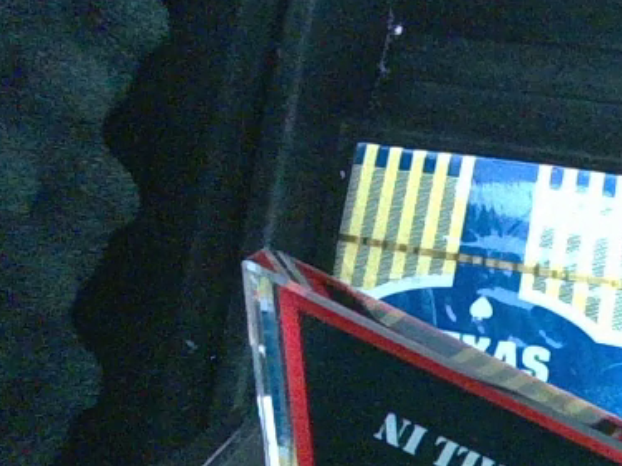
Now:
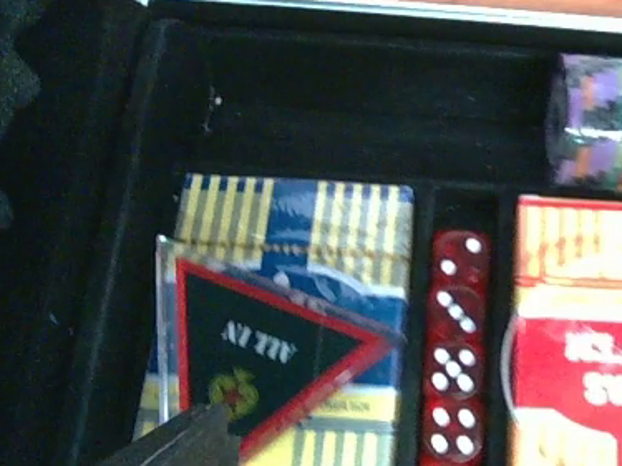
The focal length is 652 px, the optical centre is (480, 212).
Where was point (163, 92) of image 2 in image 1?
[327, 25]
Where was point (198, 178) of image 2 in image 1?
[372, 150]
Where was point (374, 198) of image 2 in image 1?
[620, 196]
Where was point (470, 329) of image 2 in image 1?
out of view
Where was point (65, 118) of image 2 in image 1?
[201, 67]
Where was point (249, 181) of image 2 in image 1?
[441, 159]
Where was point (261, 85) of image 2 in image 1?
[456, 9]
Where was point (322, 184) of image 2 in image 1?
[544, 171]
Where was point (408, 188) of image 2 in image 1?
out of view
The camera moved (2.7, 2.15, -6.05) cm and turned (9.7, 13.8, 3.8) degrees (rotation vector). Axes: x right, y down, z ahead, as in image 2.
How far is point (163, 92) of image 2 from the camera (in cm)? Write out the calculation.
Match in image 1: (327, 25)
Lens distortion: small
With the camera's turn undone = (327, 25) rotated by (-9.7, -13.8, -3.8) degrees = (147, 145)
Parallax in y = 145 - 92 = 53 px
Pixels from centre = 145 - 212 = -67 px
Depth = (focal length * move down - pixels from centre * move ahead) / parallax = (652 * 2.15 - (-67) * (-6.05)) / 53 = (1401.8 - 405.35) / 53 = 996.45 / 53 = 18.8 cm
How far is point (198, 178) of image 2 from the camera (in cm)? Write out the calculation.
Match in image 1: (372, 150)
Lens distortion: small
With the camera's turn undone = (372, 150) rotated by (-9.7, -13.8, -3.8) degrees = (200, 274)
Parallax in y = 274 - 178 = 96 px
Pixels from centre = 274 - 212 = 62 px
Depth = (focal length * move down - pixels from centre * move ahead) / parallax = (652 * 2.15 - 62 * (-6.05)) / 96 = (1401.8 - (-375.1)) / 96 = 1776.9 / 96 = 18.5 cm
